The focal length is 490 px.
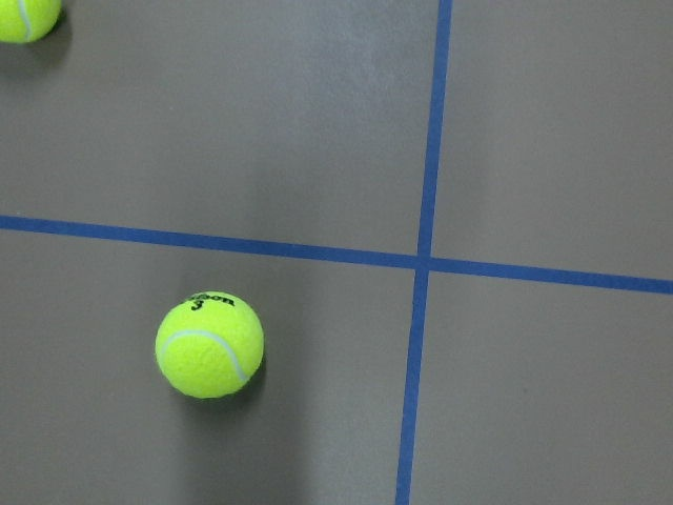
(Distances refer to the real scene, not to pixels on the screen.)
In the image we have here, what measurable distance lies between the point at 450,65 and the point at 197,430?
0.33m

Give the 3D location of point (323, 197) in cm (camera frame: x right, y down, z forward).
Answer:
(-1.0, -4.0, 36.2)

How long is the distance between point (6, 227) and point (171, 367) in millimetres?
183

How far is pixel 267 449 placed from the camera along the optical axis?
35.3 cm

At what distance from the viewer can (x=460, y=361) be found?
0.35 metres

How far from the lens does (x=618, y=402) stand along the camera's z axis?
35.3 cm

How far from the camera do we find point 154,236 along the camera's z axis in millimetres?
362

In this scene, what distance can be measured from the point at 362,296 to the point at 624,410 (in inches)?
8.19

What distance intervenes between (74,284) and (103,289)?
2.2 centimetres

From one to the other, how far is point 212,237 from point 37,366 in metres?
0.16

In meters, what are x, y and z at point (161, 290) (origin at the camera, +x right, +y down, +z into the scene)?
(-0.130, 0.030, 0.360)

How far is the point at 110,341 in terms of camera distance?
35.8 centimetres

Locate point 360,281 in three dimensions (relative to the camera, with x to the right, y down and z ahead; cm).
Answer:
(1.7, 2.3, 35.9)

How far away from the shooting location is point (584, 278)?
0.36m

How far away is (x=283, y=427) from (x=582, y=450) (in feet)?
0.71

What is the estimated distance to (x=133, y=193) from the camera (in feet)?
1.19

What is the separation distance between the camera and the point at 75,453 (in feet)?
1.16

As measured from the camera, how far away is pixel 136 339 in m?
0.36
